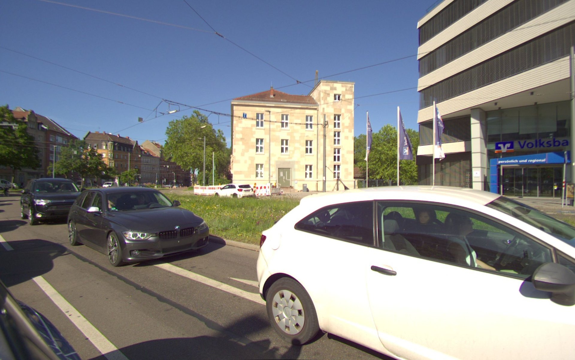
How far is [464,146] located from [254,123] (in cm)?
2570

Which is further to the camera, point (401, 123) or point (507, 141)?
point (507, 141)

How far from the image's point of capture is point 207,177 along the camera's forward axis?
50.9 m

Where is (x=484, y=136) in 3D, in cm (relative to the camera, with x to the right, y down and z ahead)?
(1984, -407, 2942)

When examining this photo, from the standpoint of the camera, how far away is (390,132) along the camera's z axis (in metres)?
66.7

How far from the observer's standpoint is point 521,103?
26678 mm

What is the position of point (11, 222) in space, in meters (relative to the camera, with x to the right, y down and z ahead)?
(-10.78, 1.68, 11.88)

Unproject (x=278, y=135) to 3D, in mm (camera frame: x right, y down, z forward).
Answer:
(-625, -6002, 42666)

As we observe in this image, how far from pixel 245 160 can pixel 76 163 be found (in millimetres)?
45813

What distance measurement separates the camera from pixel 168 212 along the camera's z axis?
5.88 m

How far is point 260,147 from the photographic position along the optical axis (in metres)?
42.7

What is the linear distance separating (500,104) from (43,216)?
3346 cm

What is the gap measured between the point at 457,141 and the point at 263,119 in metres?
24.1

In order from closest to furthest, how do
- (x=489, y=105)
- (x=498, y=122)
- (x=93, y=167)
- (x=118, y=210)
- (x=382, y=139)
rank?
(x=118, y=210), (x=489, y=105), (x=498, y=122), (x=382, y=139), (x=93, y=167)

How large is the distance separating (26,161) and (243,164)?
3427 cm

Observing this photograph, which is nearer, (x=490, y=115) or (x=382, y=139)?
(x=490, y=115)

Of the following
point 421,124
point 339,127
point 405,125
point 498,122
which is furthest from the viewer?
point 339,127

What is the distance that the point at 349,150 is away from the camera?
141 feet

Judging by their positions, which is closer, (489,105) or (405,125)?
(405,125)

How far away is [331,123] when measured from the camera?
42527 millimetres

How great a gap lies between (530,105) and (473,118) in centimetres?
478

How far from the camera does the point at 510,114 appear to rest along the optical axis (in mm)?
28418

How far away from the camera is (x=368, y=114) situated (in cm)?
2464
